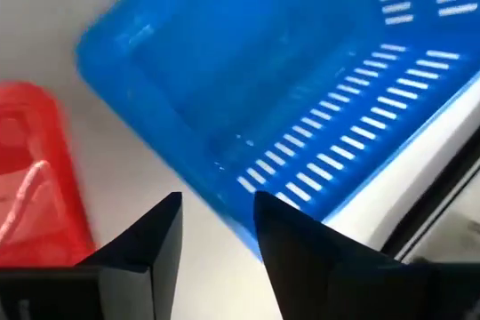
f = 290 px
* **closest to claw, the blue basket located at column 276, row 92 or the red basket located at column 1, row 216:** The blue basket
